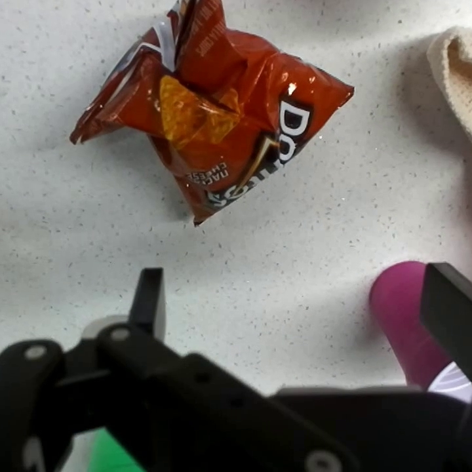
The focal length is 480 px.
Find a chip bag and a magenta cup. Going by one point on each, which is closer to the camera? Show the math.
Chip bag: pixel (229, 102), depth ~ 23.9 cm
Magenta cup: pixel (398, 284), depth ~ 35.7 cm
Compare the depths: 23.9 < 35.7
Answer: chip bag
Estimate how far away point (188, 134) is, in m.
0.23
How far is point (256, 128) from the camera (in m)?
0.24
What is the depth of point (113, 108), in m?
0.24
